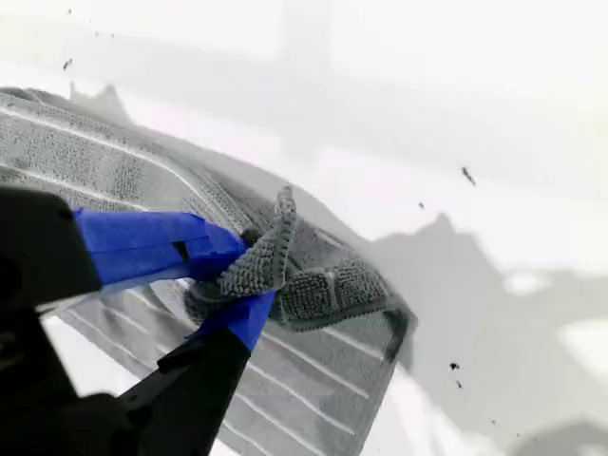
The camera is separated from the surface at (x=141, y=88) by 21 cm.
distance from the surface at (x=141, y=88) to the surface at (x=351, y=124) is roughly 11 cm
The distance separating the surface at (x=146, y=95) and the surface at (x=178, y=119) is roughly 2 cm.
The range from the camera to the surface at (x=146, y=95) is 21 cm.
